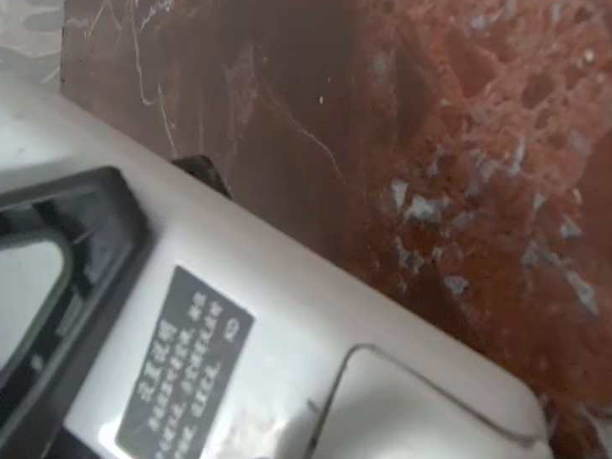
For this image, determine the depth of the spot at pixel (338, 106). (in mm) 152mm
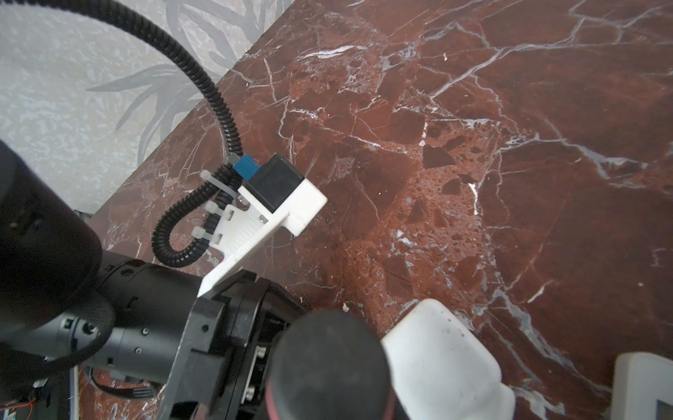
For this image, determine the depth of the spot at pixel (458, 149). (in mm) 212mm
